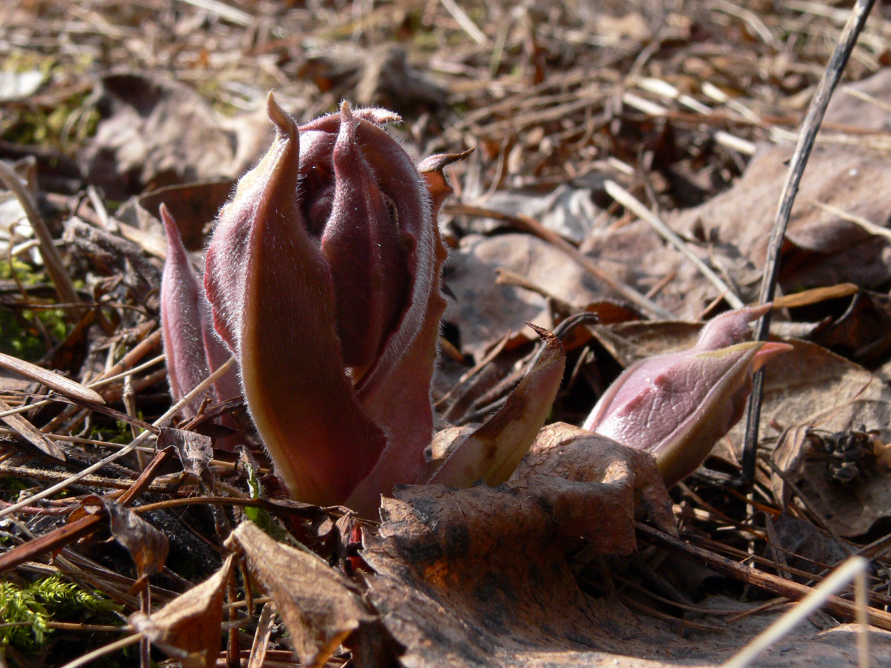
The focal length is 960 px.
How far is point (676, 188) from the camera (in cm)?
26.5
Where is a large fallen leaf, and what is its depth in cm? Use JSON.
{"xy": [154, 136], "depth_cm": 26.5}
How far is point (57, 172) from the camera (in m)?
0.263
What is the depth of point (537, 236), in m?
0.230
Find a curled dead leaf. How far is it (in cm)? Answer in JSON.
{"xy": [138, 539], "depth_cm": 12.4}
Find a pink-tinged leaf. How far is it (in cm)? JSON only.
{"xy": [287, 328], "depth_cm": 13.3}
